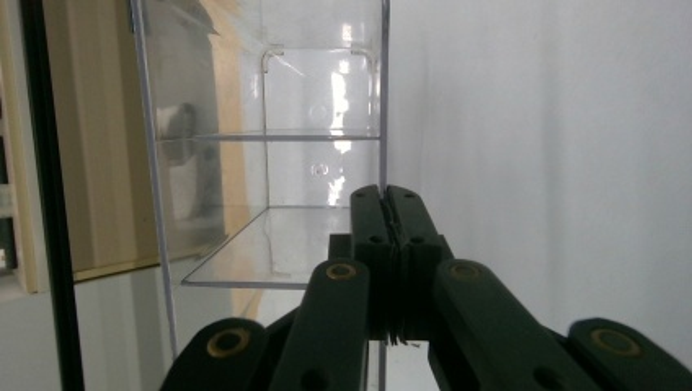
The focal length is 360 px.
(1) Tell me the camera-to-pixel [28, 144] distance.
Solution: Approximately 100.4 centimetres.
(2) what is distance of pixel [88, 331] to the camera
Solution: Approximately 107.9 centimetres.
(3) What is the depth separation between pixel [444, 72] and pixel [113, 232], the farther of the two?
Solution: Approximately 97.7 centimetres.
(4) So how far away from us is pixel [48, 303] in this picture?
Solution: Approximately 102.1 centimetres.
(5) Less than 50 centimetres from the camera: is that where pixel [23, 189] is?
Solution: No.
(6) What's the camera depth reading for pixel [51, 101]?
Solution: Approximately 79.7 centimetres.
